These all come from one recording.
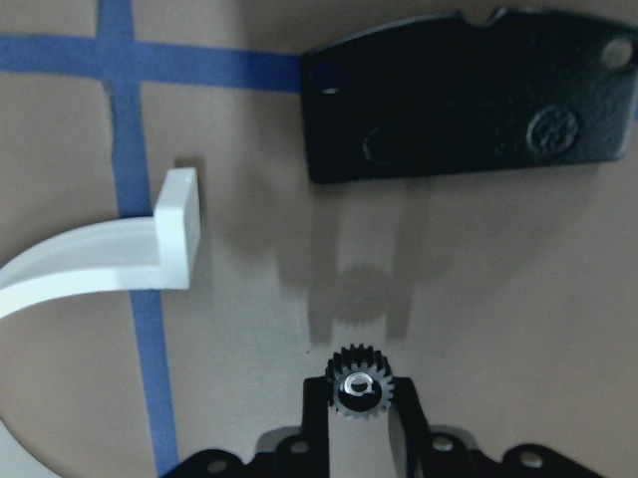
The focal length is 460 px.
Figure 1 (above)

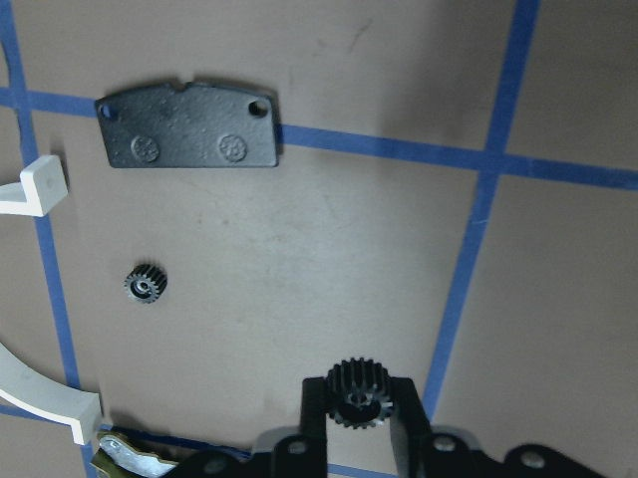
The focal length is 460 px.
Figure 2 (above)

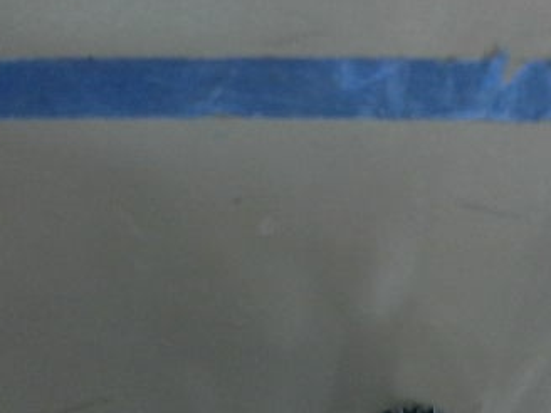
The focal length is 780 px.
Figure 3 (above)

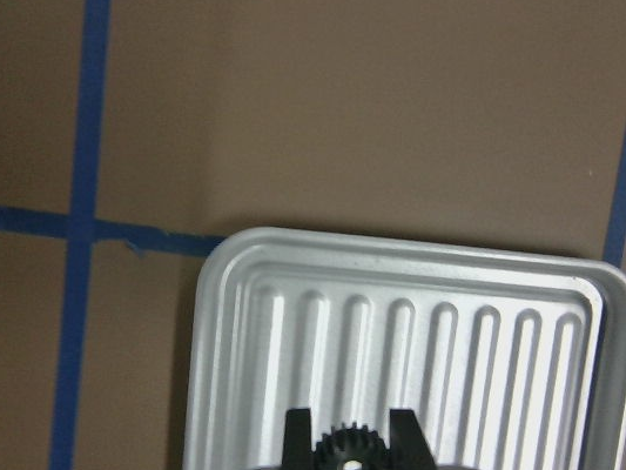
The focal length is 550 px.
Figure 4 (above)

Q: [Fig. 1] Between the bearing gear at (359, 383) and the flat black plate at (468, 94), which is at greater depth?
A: The bearing gear is the farther one.
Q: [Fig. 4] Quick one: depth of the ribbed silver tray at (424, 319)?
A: That's 242 millimetres.
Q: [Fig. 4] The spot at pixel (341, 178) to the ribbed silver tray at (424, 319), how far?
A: Around 72 millimetres, point to point.
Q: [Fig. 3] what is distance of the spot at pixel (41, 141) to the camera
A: 136 millimetres from the camera.
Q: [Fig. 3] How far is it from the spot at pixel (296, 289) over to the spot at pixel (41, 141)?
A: Looks like 50 millimetres.
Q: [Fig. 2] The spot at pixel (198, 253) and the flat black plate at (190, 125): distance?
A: It comes to 77 millimetres.
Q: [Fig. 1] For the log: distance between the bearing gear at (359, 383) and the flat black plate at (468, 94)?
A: Approximately 92 millimetres.
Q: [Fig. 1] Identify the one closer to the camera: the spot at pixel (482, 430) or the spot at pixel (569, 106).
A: The spot at pixel (569, 106), it seems.
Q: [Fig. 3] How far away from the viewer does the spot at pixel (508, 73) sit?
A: I'd say 125 millimetres.
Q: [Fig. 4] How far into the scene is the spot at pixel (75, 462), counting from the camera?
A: 231 millimetres from the camera.
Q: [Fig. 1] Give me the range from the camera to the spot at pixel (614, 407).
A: I'd say 196 millimetres.
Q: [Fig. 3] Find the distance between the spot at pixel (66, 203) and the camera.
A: I'd say 139 millimetres.
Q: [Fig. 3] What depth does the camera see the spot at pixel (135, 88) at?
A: Looks like 132 millimetres.
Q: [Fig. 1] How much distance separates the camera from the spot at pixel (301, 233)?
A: It's roughly 146 millimetres from the lens.
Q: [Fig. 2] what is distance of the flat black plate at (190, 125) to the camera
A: Looks like 222 millimetres.
